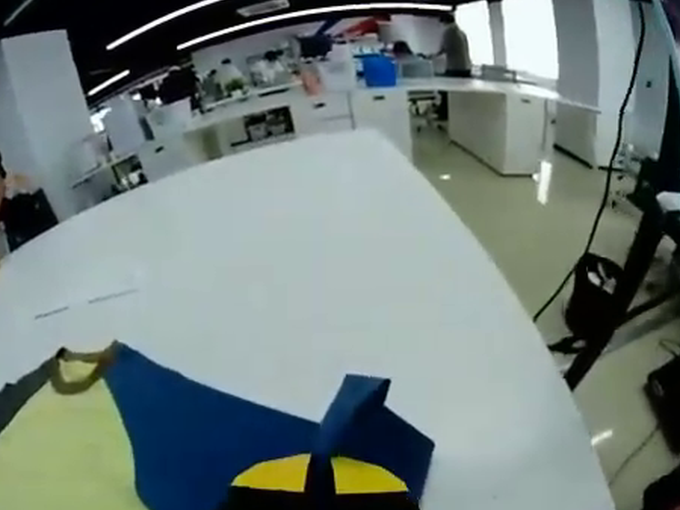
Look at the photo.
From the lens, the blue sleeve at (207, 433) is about 8.1 in away.
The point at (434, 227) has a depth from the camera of 16.2 in.
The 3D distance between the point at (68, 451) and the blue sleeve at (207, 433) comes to 6.6 in.
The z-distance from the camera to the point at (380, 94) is 78.9 in.
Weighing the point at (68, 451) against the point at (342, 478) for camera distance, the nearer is the point at (342, 478).
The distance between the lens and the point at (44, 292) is 18.1 in.
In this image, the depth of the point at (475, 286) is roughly 12.2 in.
